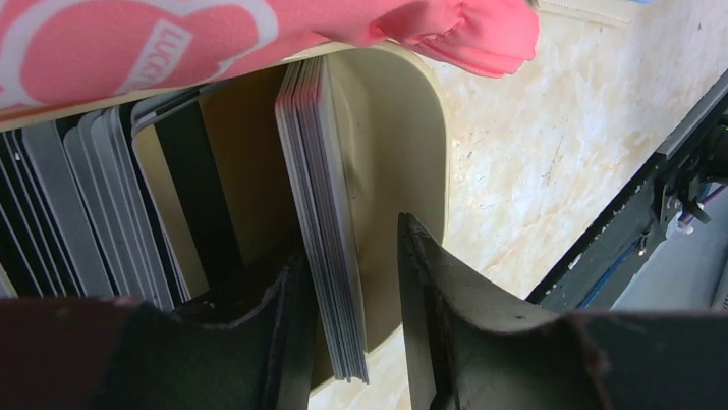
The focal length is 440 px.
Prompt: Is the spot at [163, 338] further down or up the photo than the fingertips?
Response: In the photo, the spot at [163, 338] appears further down.

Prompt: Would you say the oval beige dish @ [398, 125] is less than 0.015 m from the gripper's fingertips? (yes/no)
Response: no

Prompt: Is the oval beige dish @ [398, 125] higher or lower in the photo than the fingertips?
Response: In the photo, the oval beige dish @ [398, 125] appears higher than the fingertips.

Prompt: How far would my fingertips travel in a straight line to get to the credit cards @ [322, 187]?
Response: Looks like 50 mm.

